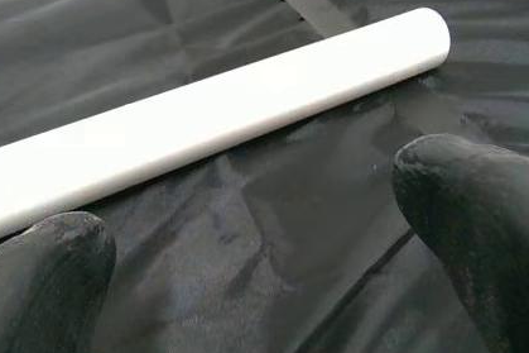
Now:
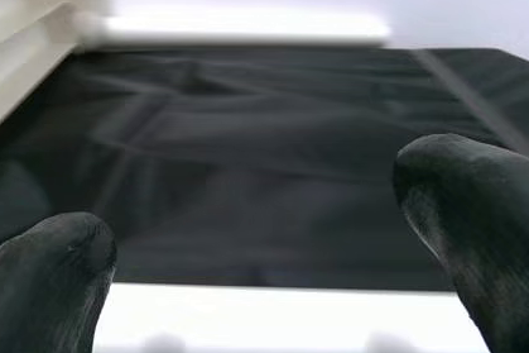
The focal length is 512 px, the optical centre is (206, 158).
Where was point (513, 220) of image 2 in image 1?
on the gripper
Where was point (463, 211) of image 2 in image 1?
on the gripper
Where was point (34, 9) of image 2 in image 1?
out of view
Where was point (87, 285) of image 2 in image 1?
on the gripper
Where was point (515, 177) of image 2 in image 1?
on the gripper
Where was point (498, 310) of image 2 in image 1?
on the gripper
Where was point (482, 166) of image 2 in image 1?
on the gripper
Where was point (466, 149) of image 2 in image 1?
on the gripper
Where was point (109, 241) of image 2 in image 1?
on the gripper
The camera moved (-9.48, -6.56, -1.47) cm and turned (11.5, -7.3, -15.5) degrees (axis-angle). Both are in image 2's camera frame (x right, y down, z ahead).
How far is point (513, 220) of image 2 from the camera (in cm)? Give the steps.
Same point in image 1: it moves with the camera, so can't triangulate
Depth ≈ 6.8 cm
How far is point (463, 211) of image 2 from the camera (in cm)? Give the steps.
Same point in image 1: it moves with the camera, so can't triangulate
Depth ≈ 7.8 cm
